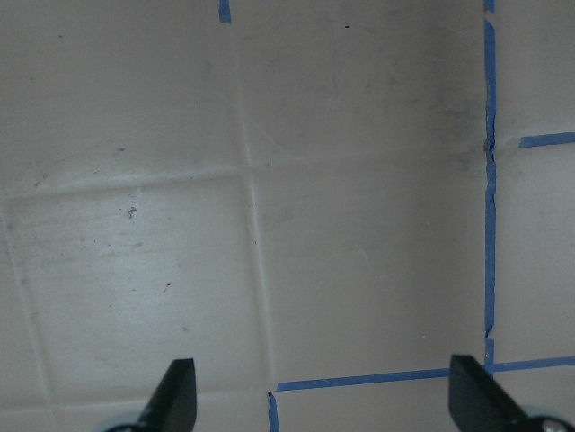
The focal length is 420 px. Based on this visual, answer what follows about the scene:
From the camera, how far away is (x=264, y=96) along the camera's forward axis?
392 millimetres

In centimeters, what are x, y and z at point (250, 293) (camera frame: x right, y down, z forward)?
(-4.1, 8.1, 43.5)

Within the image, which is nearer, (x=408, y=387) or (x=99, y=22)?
(x=99, y=22)

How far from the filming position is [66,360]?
0.452 m

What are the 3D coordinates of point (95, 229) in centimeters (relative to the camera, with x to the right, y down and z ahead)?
(-19.5, 1.4, 42.1)

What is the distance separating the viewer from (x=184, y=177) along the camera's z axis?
0.409m

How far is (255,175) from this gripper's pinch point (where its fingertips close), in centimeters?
27.0

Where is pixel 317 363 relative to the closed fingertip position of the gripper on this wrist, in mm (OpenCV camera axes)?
(19, 101, 291)

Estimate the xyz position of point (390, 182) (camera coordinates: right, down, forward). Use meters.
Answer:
(0.099, -0.033, 0.409)

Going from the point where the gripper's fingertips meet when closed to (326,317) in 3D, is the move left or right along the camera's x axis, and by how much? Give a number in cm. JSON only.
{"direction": "right", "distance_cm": 2.7}

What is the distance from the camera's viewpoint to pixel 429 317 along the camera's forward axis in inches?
17.29

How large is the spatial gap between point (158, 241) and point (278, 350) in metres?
0.171

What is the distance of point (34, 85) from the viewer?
39.1 cm

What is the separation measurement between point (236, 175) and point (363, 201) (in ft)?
0.417

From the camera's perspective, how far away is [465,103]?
15.44 inches

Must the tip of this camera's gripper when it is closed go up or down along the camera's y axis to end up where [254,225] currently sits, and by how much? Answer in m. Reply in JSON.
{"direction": "up", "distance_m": 0.048}

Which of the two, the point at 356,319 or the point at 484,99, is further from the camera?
the point at 356,319

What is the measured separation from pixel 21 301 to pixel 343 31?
0.423 m

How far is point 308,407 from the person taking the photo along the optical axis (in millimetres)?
464

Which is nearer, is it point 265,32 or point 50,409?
point 265,32

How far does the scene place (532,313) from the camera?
437 millimetres

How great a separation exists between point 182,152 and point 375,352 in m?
0.288

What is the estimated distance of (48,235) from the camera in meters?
0.422

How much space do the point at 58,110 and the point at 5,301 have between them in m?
0.211

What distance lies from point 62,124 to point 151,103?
0.089 m
